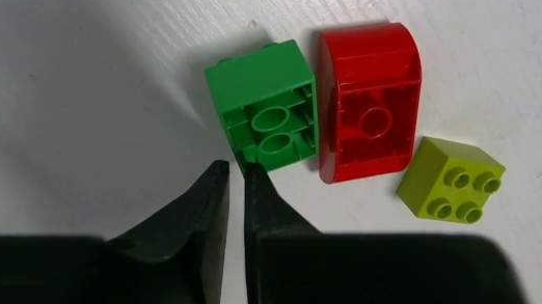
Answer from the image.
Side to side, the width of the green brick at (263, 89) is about 3.2 cm.
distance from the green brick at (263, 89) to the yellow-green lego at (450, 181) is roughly 9.5 cm
